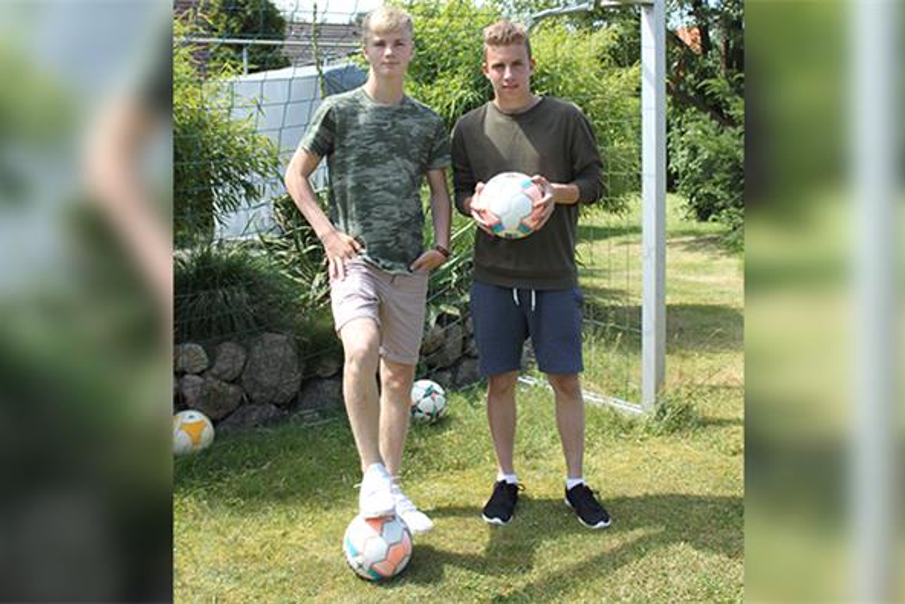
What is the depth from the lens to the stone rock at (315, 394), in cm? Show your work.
Opposite edges: (294, 402), (343, 402)
Actual span parallel to the image plane ≈ 25.5 cm
Span in the image = 343 - 294 = 49 px
Focal length ≈ 1080 px
Depth = focal length × actual span / span in the image = 1080 × 25.5 / 49 = 562.0 cm
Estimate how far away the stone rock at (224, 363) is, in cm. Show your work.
Opposite edges: (235, 341), (221, 380)
Actual span parallel to the image plane ≈ 20.4 cm
Span in the image = √((235 - 221)² + (380 - 341)²) = 41 px
Depth = focal length × actual span / span in the image = 1080 × 20.4 / 41 = 537.4 cm
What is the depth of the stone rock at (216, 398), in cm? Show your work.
Opposite edges: (181, 383), (242, 402)
Actual span parallel to the image plane ≈ 30.8 cm
Span in the image = √((242 - 181)² + (402 - 383)²) = 64 px
Depth = focal length × actual span / span in the image = 1080 × 30.8 / 64 = 519.8 cm
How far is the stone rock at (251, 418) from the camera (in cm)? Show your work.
Opposite edges: (216, 427), (284, 411)
Actual span parallel to the image plane ≈ 34.9 cm
Span in the image = √((284 - 216)² + (427 - 411)²) = 70 px
Depth = focal length × actual span / span in the image = 1080 × 34.9 / 70 = 538.5 cm
